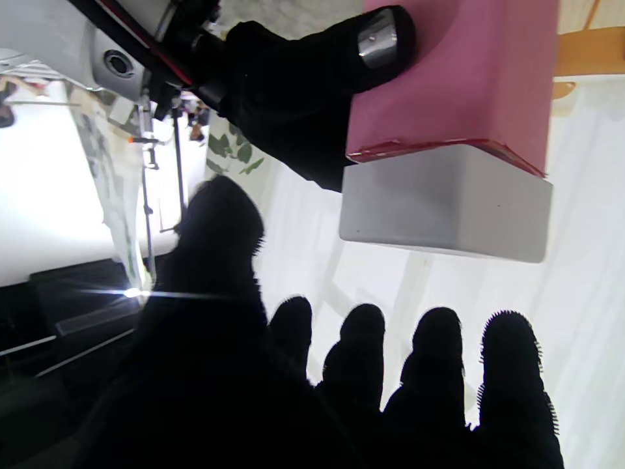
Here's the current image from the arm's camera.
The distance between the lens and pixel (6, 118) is 2.653 m.
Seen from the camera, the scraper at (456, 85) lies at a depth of 0.103 m.
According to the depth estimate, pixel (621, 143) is 0.348 m from the camera.
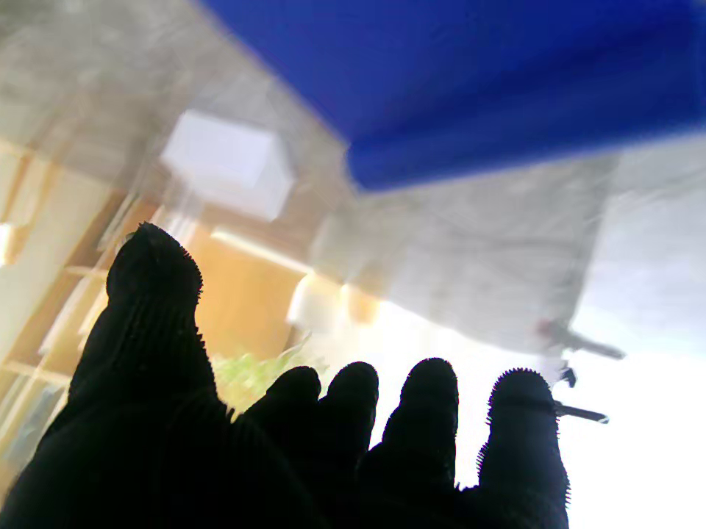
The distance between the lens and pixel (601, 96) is 0.096 m.
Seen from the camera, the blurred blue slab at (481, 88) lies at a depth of 0.122 m.
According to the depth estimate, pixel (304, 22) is 0.121 m from the camera.
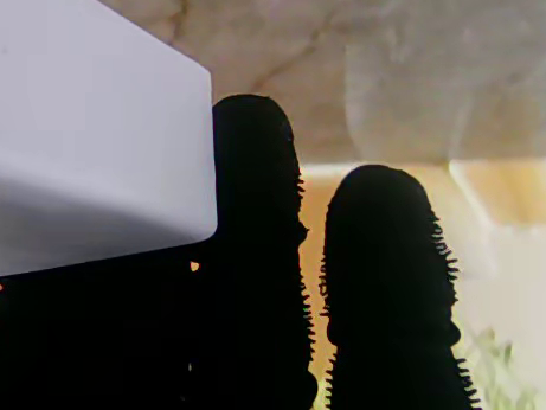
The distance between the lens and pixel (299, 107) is 0.326 m.
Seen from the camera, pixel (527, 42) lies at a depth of 0.278 m.
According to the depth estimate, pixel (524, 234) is 0.427 m from the camera.
